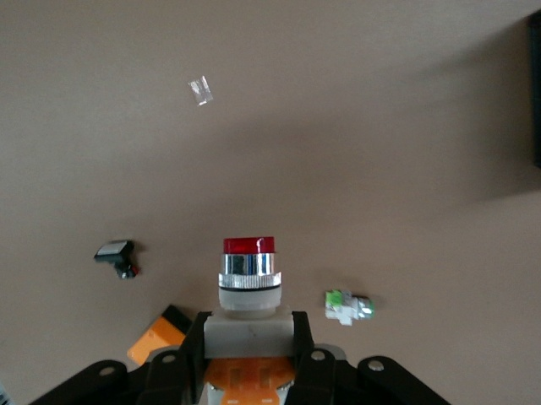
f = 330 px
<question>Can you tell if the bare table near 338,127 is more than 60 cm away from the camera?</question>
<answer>No</answer>
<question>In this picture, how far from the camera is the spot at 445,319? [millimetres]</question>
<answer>450</answer>
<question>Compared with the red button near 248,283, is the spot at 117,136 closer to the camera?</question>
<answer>No</answer>
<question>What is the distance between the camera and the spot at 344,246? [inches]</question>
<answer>17.3</answer>
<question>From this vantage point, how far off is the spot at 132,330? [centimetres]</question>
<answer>58.4</answer>
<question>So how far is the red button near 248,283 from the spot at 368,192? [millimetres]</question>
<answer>295</answer>
